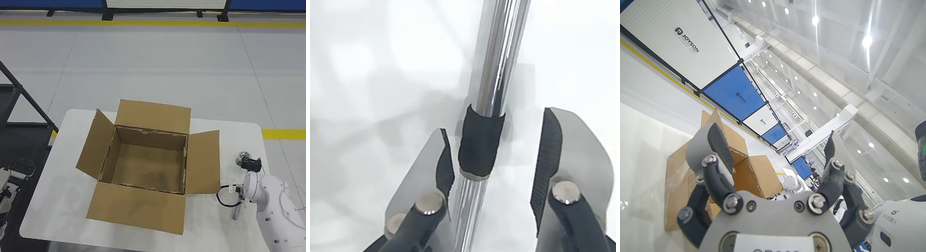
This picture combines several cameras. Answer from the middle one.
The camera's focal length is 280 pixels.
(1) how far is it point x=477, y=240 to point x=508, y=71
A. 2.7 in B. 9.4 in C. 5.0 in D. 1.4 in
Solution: C
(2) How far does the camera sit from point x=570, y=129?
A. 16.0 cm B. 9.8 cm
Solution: B
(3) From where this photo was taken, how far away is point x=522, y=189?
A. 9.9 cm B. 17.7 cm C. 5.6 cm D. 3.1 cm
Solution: B
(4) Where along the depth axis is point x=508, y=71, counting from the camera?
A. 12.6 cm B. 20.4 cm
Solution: A
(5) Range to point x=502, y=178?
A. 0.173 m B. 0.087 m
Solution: A
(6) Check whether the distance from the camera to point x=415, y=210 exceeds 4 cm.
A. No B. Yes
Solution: B
